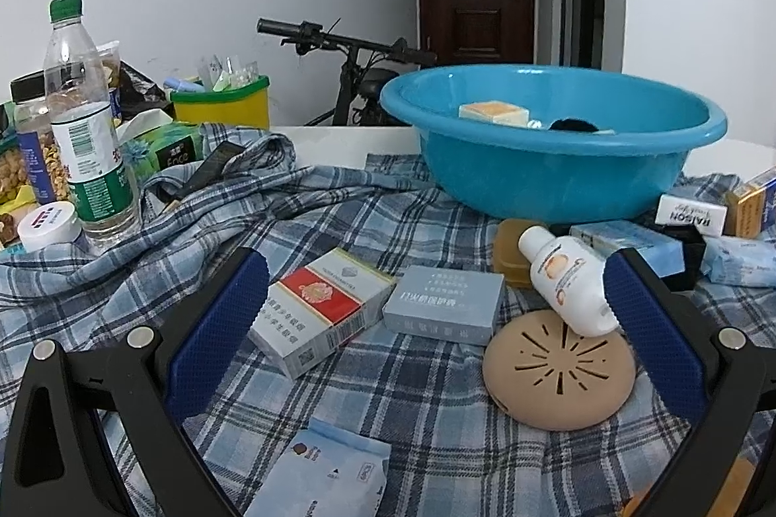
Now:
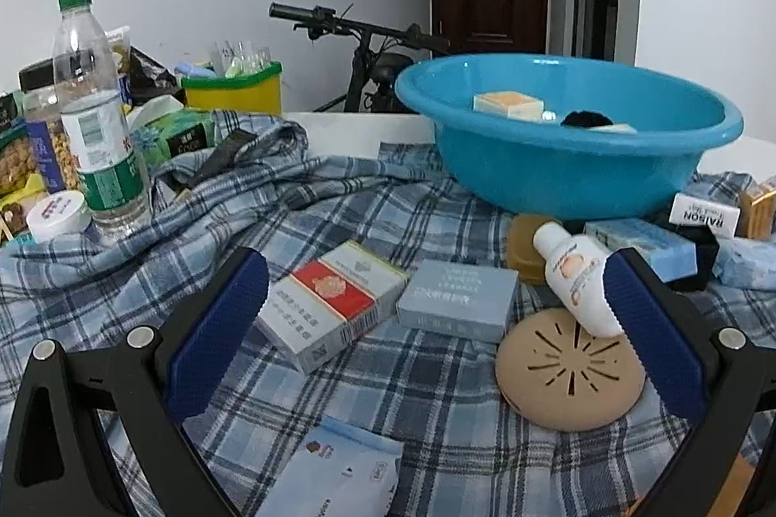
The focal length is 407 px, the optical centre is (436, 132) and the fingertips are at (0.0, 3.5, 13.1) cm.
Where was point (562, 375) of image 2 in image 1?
[549, 375]
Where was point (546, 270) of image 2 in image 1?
[531, 271]
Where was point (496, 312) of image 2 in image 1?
[482, 315]
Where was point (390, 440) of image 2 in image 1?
[378, 442]
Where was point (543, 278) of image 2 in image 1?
[529, 280]
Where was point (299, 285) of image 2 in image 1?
[286, 291]
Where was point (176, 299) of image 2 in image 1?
[165, 306]
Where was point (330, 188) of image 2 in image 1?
[317, 198]
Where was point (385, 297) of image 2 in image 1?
[372, 302]
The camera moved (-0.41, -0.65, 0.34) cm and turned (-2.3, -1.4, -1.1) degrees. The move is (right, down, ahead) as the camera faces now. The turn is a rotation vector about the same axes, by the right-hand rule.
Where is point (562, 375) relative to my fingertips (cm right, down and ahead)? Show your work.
Match in image 1: (549, 375)
Lens distortion: too large to triangulate
Depth ≈ 16.9 cm
Right of the camera ≈ 6.3 cm
Down from the camera ≈ 12.1 cm
From the fingertips = (right, down, depth) - fingertips = (6.3, 12.1, 16.9) - (0.0, 3.5, 13.1) = (6.3, 8.6, 3.8) cm
Between the fingers? no
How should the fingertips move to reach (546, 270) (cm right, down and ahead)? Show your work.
Match in image 1: (531, 271)
Lens distortion: small
Without the rotation = (531, 271) rotated by (2.3, 1.4, 1.1) degrees = (538, 256)
Disparity in y = 256 - 270 = -14 px
Pixels from centre = 256 - 132 = 124 px
Depth = (focal length · move down - pixels from centre · move ahead) / disparity = (407 · (-0.65) - 124 · 0.34) / (-14) = (-264.55 - 42.16) / (-14) = -306.71 / (-14) = 21.9 cm
Right of the camera ≈ 6.4 cm
Down from the camera ≈ 7.9 cm
From the fingertips = (right, down, depth) - fingertips = (6.4, 7.9, 21.9) - (0.0, 3.5, 13.1) = (6.4, 4.4, 8.8) cm
Between the fingers? no
